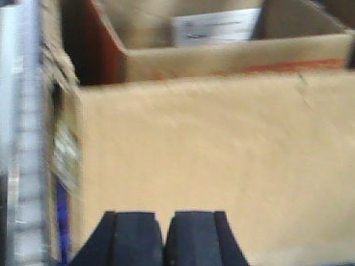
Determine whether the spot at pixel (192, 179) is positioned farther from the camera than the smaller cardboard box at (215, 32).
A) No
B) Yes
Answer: A) No
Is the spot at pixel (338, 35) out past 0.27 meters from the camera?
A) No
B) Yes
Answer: B) Yes
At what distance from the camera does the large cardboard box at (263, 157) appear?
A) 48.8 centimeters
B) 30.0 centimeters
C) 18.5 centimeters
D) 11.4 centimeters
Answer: B) 30.0 centimeters
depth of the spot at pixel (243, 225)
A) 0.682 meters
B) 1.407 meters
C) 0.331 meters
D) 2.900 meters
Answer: C) 0.331 meters
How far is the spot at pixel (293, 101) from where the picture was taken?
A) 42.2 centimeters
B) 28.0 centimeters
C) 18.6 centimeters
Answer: B) 28.0 centimeters
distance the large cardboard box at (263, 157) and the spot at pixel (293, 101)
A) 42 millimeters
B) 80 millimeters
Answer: A) 42 millimeters
